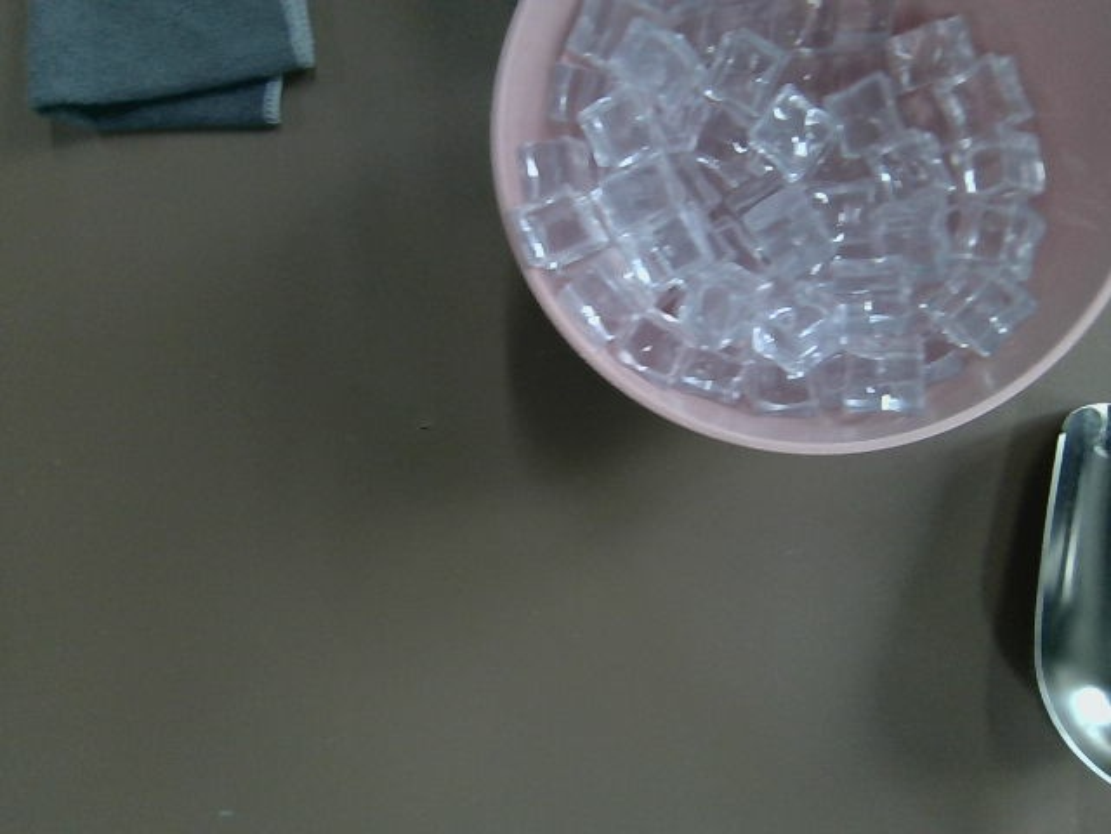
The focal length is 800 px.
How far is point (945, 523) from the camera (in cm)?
33.9
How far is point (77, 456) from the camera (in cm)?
37.9
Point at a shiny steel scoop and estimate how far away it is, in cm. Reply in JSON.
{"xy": [1073, 582], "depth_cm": 31.3}
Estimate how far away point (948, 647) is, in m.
0.340
